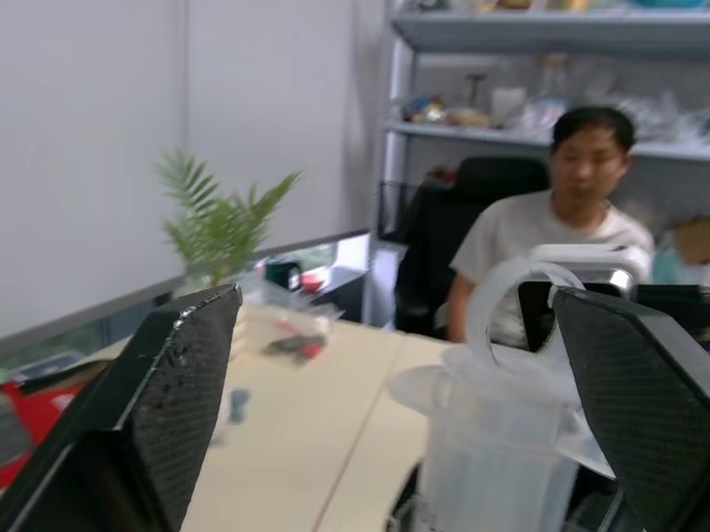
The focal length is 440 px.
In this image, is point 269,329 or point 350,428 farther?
point 269,329

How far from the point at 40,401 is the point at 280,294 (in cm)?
36.1

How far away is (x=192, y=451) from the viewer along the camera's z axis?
0.241ft

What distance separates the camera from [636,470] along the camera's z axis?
7.3 cm

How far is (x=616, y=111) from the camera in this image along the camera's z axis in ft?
3.118

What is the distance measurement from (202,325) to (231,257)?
502mm

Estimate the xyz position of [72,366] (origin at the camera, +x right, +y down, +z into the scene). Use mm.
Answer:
(-312, 106, 483)

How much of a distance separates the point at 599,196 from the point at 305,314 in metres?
0.751

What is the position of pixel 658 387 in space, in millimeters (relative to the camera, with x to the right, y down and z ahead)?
(47, 18, 67)

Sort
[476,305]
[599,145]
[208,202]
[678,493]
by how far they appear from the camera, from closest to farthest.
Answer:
[678,493] < [476,305] < [208,202] < [599,145]

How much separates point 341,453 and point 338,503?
0.064m

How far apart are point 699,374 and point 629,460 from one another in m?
0.022

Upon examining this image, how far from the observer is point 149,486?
0.061 m

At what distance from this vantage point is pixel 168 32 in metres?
0.801

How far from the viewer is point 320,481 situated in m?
0.399

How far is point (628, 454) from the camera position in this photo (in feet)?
0.247

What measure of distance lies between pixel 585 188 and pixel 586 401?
103.4cm

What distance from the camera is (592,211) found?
3.380 ft

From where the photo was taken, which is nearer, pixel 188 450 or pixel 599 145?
pixel 188 450

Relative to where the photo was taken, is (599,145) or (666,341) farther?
(599,145)

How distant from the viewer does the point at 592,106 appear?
0.967 m

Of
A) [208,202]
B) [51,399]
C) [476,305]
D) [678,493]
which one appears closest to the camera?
[678,493]

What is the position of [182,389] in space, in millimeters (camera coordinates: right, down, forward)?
(-27, 19, 70)
